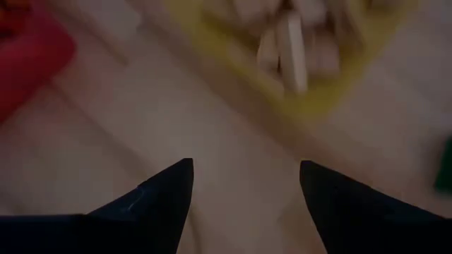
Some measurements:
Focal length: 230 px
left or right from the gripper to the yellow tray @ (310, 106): Right.
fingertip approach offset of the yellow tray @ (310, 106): 15 cm.
